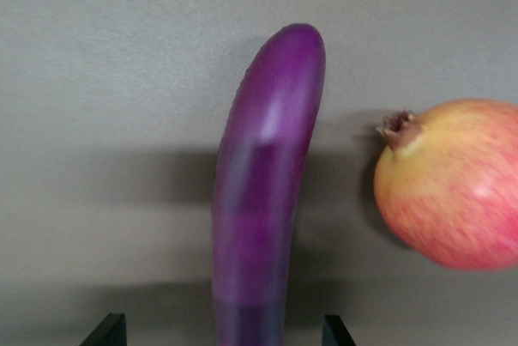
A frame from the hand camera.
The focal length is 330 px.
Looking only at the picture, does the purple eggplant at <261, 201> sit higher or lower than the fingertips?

higher

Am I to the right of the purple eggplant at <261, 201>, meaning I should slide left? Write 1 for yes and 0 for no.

0

